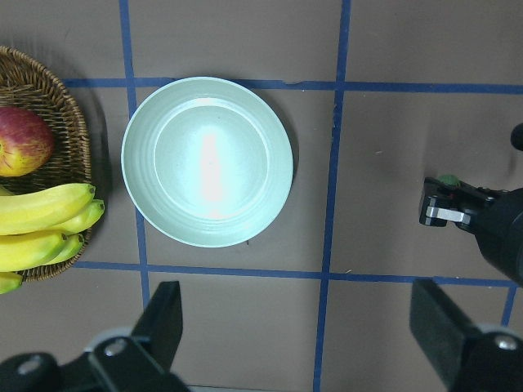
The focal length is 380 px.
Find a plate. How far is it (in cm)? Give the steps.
Location: (207, 154)
Edge pixels: (121, 162), (292, 162)
Size in the image = 292 − 121 = 171 px
True size ≈ 19.5 cm
Depth = focal length × true size / size in the image = 380 × 19.5 / 171 = 43.3 cm
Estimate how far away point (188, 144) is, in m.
0.449
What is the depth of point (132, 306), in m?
0.525
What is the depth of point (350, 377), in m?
0.540
